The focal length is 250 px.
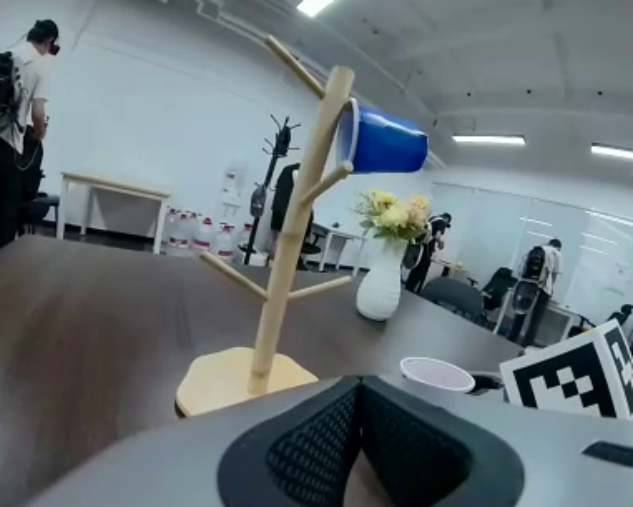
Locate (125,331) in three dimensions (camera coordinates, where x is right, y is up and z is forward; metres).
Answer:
(-0.254, -0.101, 0.290)

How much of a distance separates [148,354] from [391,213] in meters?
0.491

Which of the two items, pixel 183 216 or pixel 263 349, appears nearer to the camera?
pixel 263 349

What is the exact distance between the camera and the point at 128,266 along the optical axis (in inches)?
18.60

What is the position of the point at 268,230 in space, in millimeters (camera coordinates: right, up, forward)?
(-620, 297, 3221)

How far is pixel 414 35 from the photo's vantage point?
2608mm

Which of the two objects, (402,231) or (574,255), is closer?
(402,231)

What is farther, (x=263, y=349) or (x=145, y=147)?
(x=145, y=147)

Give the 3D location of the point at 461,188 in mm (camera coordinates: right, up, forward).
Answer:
(2938, 1355, 4530)

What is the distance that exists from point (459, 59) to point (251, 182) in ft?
11.318

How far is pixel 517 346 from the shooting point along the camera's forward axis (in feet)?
1.967

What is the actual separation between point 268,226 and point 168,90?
206.7cm

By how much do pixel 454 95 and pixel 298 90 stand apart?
2718 millimetres

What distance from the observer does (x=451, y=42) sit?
7.625 feet

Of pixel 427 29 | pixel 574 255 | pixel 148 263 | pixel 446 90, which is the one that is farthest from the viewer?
pixel 446 90

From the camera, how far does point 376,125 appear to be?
0.190 m

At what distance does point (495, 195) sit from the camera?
3.930 metres

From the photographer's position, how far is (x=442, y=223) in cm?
328.0

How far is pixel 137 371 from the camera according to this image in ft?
0.771

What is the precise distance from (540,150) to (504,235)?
1.779 metres

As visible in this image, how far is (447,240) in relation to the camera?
4.606 meters

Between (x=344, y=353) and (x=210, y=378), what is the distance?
218 mm

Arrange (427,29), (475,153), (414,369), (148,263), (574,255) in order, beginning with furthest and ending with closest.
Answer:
(475,153) > (574,255) > (427,29) > (148,263) > (414,369)
